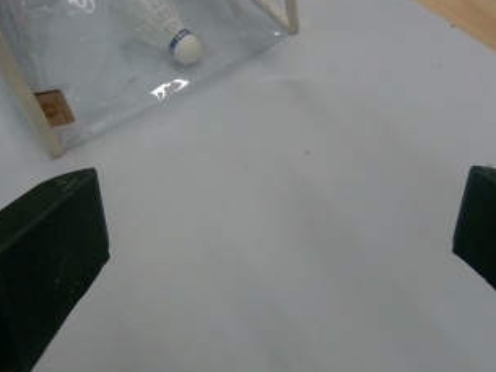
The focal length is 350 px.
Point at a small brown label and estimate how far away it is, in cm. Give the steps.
Pixel: (51, 108)
Edge pixels: (46, 91), (63, 124)
Apparent size = √((63 - 46)² + (124 - 91)²) = 37 px
True size ≈ 2.8 cm
Depth = focal length · true size / apparent size = 350 · 2.8 / 37 = 26.5 cm
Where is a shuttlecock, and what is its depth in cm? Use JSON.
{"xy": [161, 30], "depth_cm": 34.8}
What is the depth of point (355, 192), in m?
0.263
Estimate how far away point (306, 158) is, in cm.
27.7
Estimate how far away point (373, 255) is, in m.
0.241
